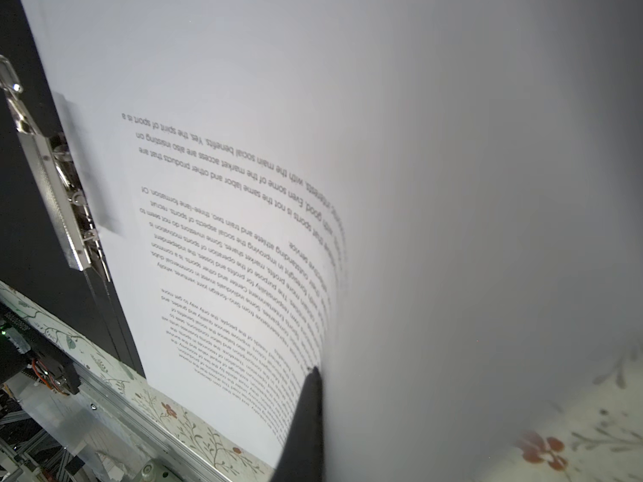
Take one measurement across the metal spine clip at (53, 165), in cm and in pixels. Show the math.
True span ≈ 2.0 cm
Endpoints: (32, 174), (71, 158)
Apparent span = √((71 - 32)² + (174 - 158)²) = 42 px
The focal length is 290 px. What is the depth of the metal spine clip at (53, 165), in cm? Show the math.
Depth = focal length · true span / apparent span = 290 · 2.0 / 42 = 13.8 cm
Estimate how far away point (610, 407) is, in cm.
9.2
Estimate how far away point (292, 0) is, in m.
0.077
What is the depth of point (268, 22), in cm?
8.2
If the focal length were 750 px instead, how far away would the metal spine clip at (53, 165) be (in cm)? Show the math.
Depth = focal length · true span / apparent span = 750 · 2.0 / 42 = 35.7 cm
